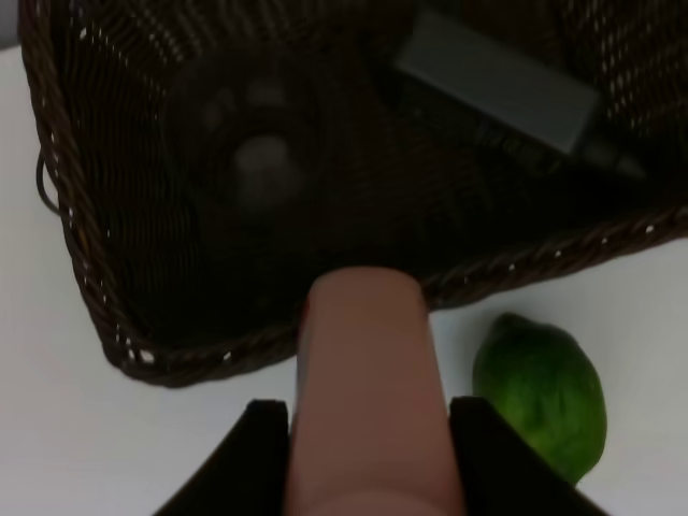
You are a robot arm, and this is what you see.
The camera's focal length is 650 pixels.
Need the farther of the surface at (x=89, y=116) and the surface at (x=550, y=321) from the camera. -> The surface at (x=550, y=321)
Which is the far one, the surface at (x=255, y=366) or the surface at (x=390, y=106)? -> The surface at (x=390, y=106)
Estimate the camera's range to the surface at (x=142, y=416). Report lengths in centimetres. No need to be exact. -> 36 cm
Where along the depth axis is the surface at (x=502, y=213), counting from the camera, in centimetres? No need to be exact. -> 36 cm
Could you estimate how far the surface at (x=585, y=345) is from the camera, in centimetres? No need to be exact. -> 36 cm
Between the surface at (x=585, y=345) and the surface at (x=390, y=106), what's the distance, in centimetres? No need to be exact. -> 17 cm
